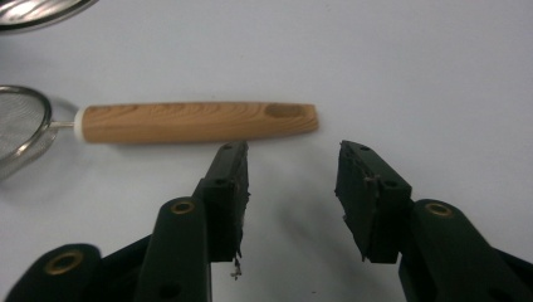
the wooden handle measured width: 2.0 centimeters
the wooden handle major axis length: 12.1 centimeters
depth at the strainer @ (189,122): 13.7 centimeters
the strainer @ (189,122)–the wooden handle @ (228,121) distance: 1.9 centimeters
